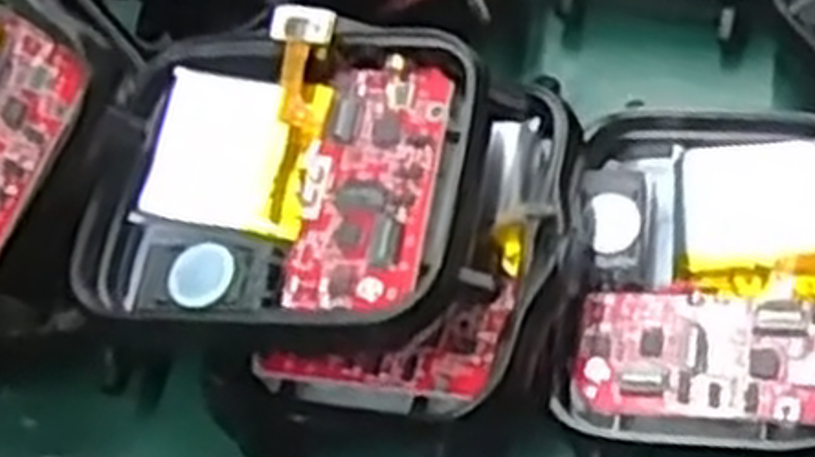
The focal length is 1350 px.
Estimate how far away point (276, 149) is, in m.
0.144
